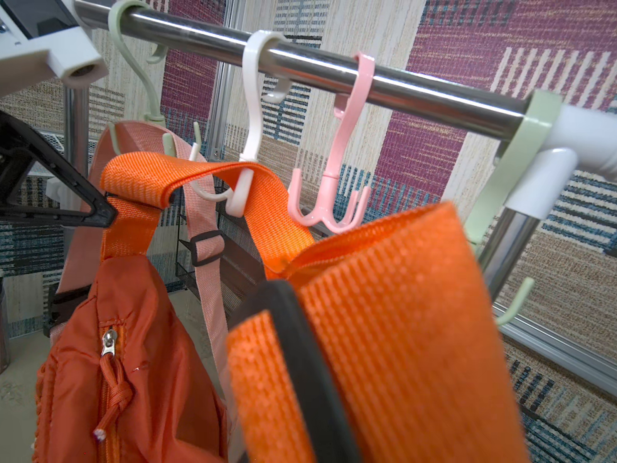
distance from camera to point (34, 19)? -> Roughly 6.7 in from the viewpoint.
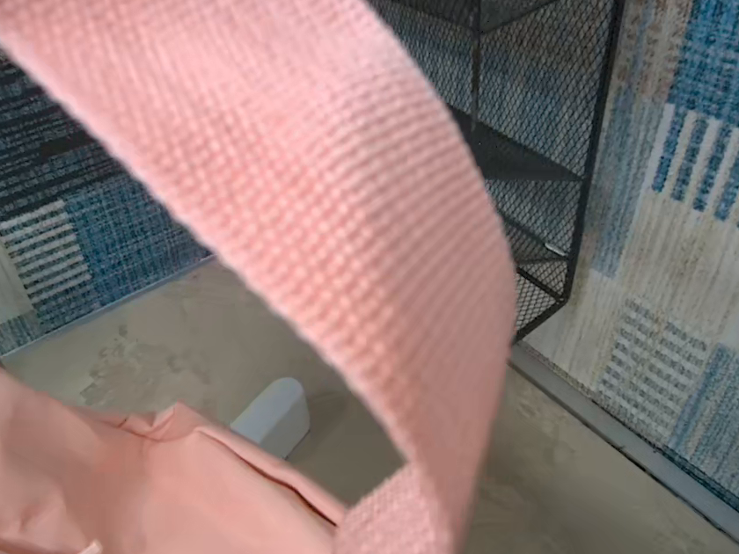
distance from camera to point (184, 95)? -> Roughly 2.4 in from the viewpoint.
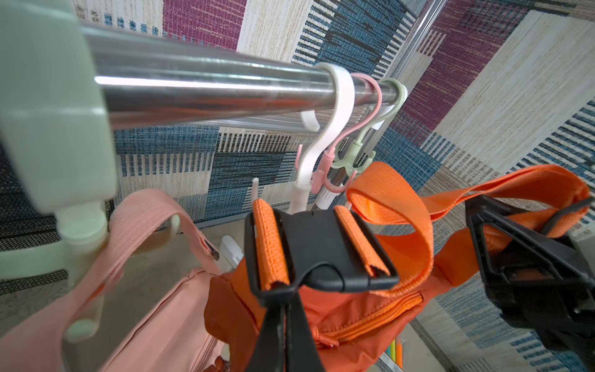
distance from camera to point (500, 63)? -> Roughly 20.2 in from the viewpoint.
